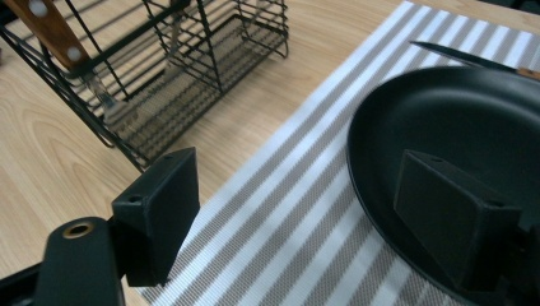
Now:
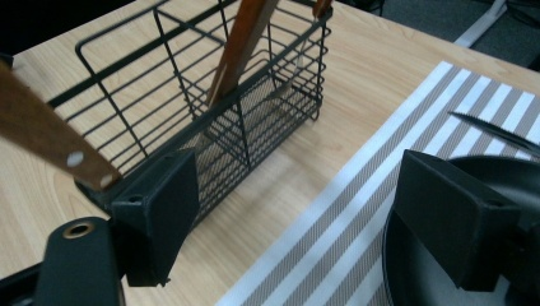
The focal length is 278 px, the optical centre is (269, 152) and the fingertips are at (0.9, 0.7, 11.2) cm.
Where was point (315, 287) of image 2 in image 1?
[288, 190]
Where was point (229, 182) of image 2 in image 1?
[199, 110]
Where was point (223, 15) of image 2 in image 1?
out of view
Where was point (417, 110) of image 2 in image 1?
[380, 42]
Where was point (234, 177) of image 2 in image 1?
[204, 105]
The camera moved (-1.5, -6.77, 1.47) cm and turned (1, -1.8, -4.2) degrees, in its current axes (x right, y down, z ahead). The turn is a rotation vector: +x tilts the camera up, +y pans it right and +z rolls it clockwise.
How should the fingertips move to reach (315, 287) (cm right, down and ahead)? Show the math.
In image 1: (288, 190)
Lens distortion: small
Without the rotation = (288, 190) rotated by (-1, 1.8, 4.2) degrees = (294, 197)
Disparity in y = 197 - 287 = -90 px
Pixels from centre = 197 - 152 = 45 px
Depth = (focal length × move down - pixels from centre × move ahead) / disparity = (278 × (-6.77) - 45 × 1.47) / (-90) = (-1882.06 - 66.15) / (-90) = -1948.21 / (-90) = 21.6 cm
Right of the camera = (x - centre x) × depth / focal length = (315 - 269) × 21.6 / 278 = 3.6 cm
Down from the camera = (y - centre y) × depth / focal length = (287 - 152) × 21.6 / 278 = 10.5 cm
Offset = (right, down, depth) - fingertips = (3.6, 10.5, 21.6) - (0.9, 0.7, 11.2) = (2.7, 9.8, 10.4) cm
Would closing now pinch that exact spot? no
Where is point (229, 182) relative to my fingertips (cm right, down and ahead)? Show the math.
In image 1: (199, 110)
Lens distortion: small
Without the rotation = (199, 110) rotated by (-1, 1.8, 4.2) degrees = (211, 111)
Disparity in y = 111 - 182 = -71 px
Pixels from centre = 111 - 152 = -41 px
Depth = (focal length × move down - pixels from centre × move ahead) / disparity = (278 × (-6.77) - (-41) × 1.47) / (-71) = (-1882.06 - (-60.27)) / (-71) = -1821.79 / (-71) = 25.7 cm
Right of the camera = (x - centre x) × depth / focal length = (229 - 269) × 25.7 / 278 = -3.7 cm
Down from the camera = (y - centre y) × depth / focal length = (182 - 152) × 25.7 / 278 = 2.8 cm
Offset = (right, down, depth) - fingertips = (-3.7, 2.8, 25.7) - (0.9, 0.7, 11.2) = (-4.6, 2.1, 14.5) cm
Would closing now pinch that exact spot? no
